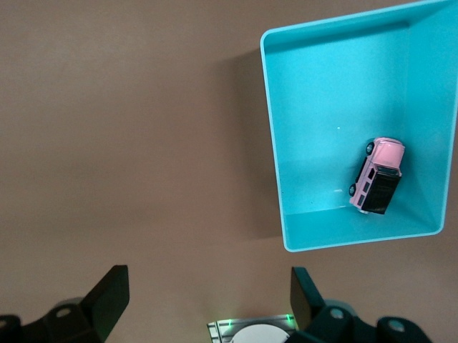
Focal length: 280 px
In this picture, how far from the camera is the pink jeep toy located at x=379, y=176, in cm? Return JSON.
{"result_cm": 40.7}

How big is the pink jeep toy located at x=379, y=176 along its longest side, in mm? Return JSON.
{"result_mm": 119}

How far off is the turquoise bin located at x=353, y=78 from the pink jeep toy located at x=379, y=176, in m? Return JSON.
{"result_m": 0.152}

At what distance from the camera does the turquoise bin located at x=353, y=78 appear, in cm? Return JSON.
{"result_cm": 41.5}

